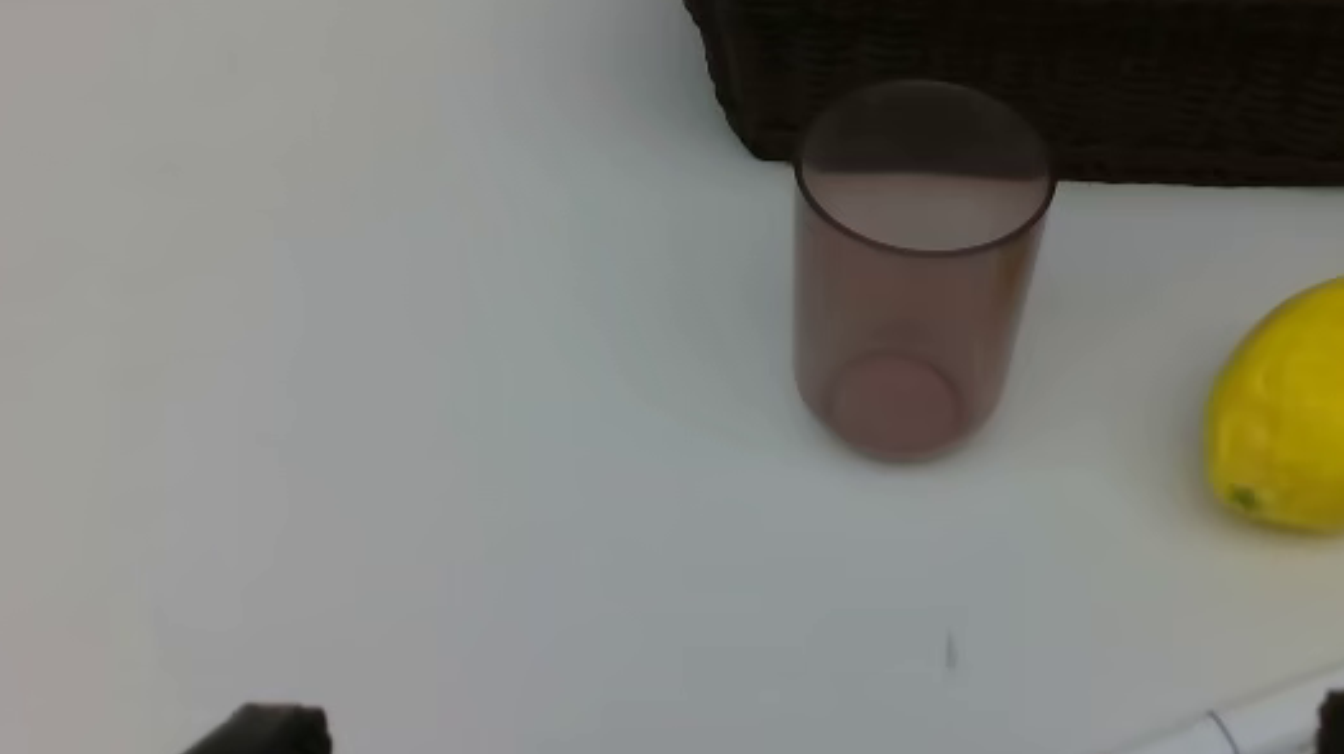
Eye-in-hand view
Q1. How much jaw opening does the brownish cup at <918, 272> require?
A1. My estimate is 6 cm.

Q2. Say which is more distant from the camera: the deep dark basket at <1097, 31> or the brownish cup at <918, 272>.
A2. Probably the deep dark basket.

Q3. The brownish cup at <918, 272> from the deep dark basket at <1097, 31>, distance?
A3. About 13 cm.

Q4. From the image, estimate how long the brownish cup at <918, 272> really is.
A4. That's around 11 cm.

